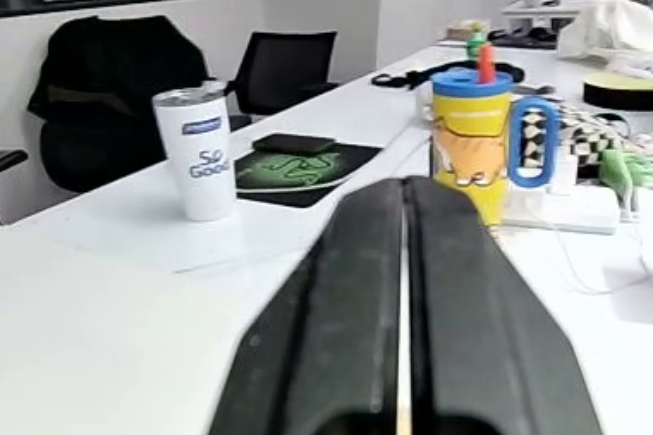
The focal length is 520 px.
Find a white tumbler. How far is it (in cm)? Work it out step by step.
Location: (193, 116)
Edge pixels: (187, 90), (216, 219)
Apparent span = √((216 − 187)² + (219 − 90)²) = 132 px
Physical span ≈ 17.8 cm
Distance = focal length × physical span ÷ apparent span = 520 × 17.8 ÷ 132 = 70.1 cm
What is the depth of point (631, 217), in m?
0.657
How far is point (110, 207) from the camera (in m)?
0.769
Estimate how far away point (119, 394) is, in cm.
42.4
